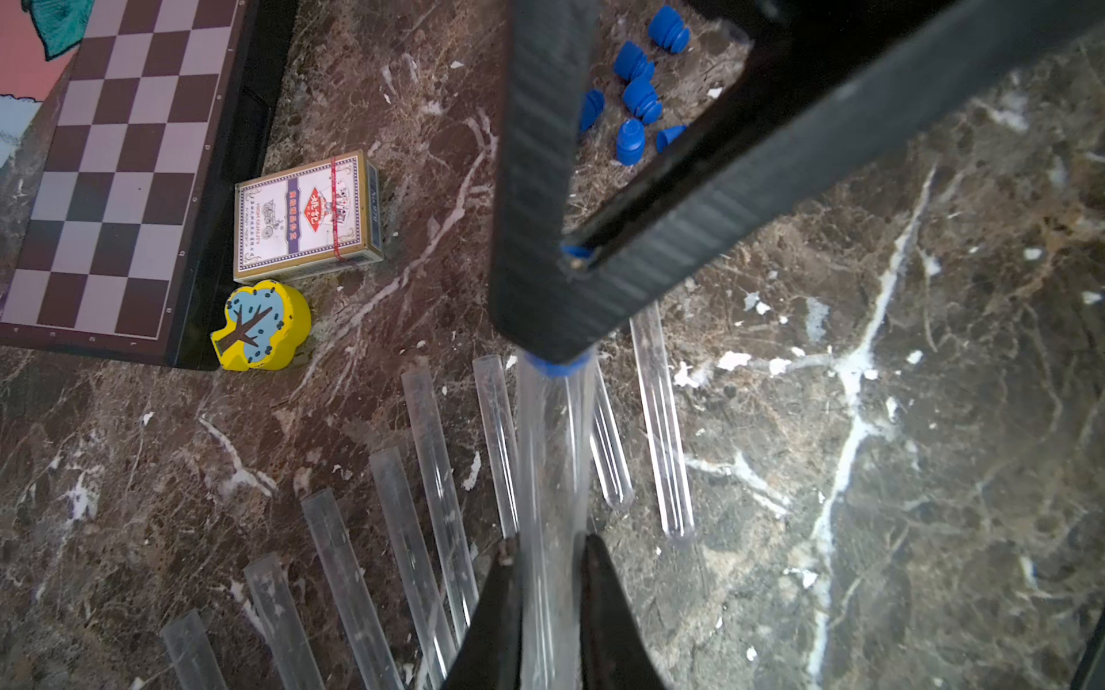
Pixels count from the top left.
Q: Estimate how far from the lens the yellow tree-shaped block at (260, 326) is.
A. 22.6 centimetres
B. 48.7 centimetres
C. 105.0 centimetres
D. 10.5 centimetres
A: A. 22.6 centimetres
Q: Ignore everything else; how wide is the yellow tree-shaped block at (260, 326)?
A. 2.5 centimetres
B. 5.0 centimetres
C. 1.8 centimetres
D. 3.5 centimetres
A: B. 5.0 centimetres
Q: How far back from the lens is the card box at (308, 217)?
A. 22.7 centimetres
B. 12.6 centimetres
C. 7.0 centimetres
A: A. 22.7 centimetres
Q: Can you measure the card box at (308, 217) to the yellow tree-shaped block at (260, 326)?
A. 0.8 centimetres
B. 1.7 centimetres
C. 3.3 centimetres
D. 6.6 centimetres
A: D. 6.6 centimetres
